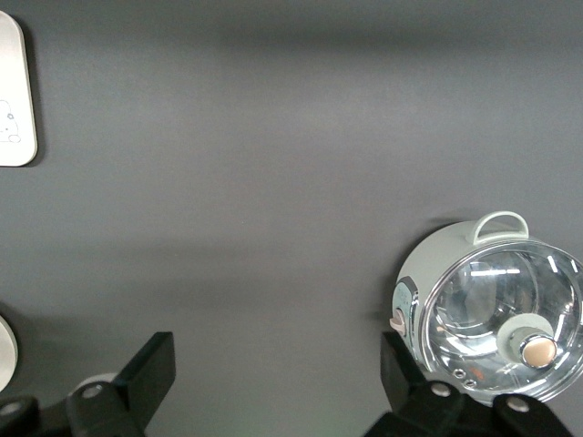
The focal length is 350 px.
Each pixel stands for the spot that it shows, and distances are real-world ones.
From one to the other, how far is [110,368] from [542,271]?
2.365ft

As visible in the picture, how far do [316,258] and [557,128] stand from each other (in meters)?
0.431

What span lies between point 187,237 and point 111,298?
17.3 centimetres

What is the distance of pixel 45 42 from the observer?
0.520m

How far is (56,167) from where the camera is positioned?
554 mm

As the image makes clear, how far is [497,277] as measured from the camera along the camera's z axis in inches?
21.41

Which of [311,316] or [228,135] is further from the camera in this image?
[311,316]

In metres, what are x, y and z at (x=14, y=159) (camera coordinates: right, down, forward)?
(-0.436, -0.094, 0.545)

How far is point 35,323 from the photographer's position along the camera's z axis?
23.81 inches

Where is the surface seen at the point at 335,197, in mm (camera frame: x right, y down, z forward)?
(67, -37, 567)

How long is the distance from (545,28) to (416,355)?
519 mm

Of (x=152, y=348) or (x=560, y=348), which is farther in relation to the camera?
(x=560, y=348)

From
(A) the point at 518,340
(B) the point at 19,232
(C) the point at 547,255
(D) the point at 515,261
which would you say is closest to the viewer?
(A) the point at 518,340

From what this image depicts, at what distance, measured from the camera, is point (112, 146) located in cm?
54.8

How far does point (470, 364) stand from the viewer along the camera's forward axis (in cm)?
50.7

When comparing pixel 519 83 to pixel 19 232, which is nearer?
pixel 519 83

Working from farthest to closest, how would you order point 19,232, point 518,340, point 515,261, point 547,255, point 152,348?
point 19,232, point 515,261, point 547,255, point 518,340, point 152,348

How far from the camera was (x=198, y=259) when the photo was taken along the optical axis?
0.585 metres

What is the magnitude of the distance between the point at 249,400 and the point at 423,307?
36.9 centimetres

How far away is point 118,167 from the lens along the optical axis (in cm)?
55.5

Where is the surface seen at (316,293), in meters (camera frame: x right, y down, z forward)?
(0.039, 0.125, 0.599)

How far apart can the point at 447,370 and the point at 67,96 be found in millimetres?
691

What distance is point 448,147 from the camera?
553 millimetres
